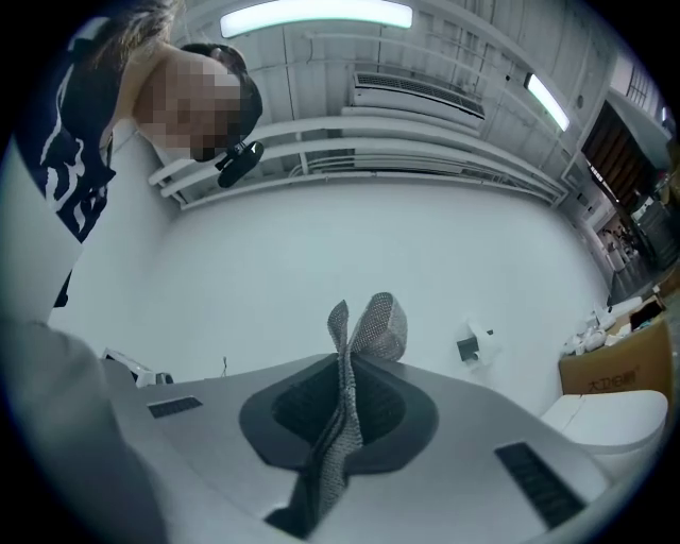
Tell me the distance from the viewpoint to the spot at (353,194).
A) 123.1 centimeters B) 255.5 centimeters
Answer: A
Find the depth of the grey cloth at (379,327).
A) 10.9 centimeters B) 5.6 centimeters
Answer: A
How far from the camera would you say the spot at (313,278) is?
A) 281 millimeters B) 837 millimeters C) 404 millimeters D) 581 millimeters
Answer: B
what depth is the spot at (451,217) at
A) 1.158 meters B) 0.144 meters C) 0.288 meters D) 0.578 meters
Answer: A
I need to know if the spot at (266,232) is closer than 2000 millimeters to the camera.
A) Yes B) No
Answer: A
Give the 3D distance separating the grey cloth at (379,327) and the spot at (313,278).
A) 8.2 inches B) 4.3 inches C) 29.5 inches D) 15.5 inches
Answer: C
